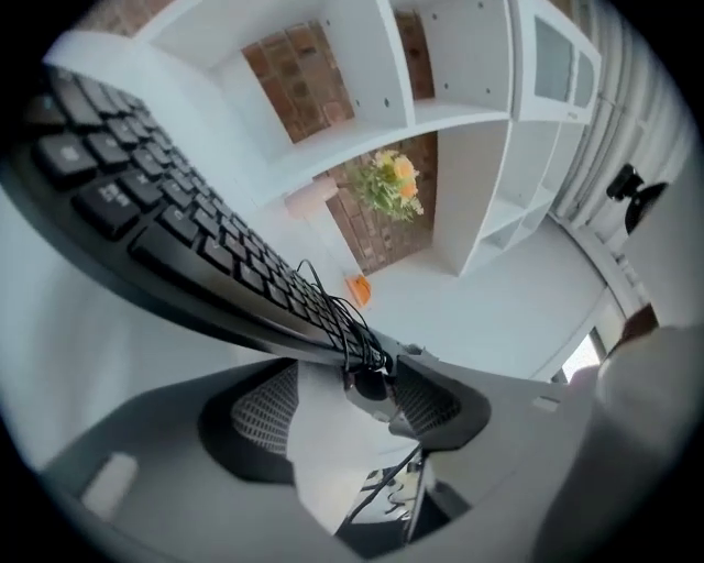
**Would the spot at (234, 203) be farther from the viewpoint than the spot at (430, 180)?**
nope

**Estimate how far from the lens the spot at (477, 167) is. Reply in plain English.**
Maybe 34 cm.

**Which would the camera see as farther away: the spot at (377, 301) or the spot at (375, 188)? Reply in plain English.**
The spot at (377, 301) is farther.

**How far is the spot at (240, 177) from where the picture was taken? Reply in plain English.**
Depth: 17 cm.

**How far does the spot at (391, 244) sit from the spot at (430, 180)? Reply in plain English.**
Around 39 cm, point to point.

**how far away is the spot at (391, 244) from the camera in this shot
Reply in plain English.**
It's roughly 92 cm from the lens.

